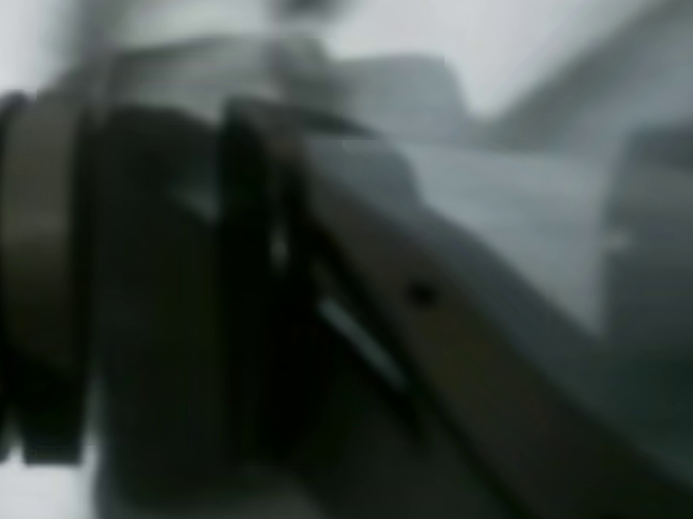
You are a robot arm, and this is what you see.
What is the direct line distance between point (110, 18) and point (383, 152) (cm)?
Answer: Around 4.6 centimeters, point to point.
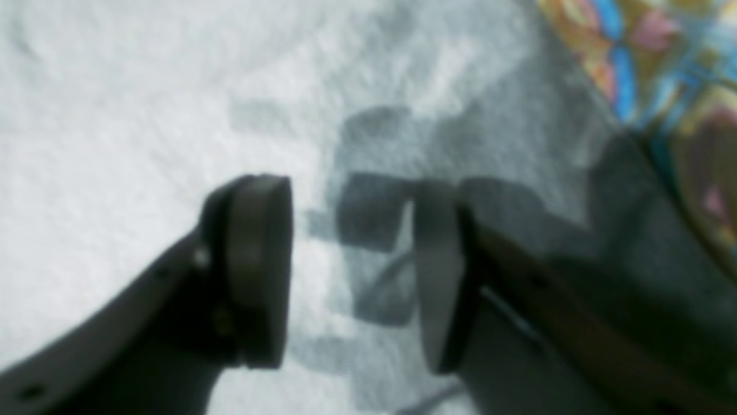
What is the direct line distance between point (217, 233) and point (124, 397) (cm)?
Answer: Around 3.3 centimeters, point to point.
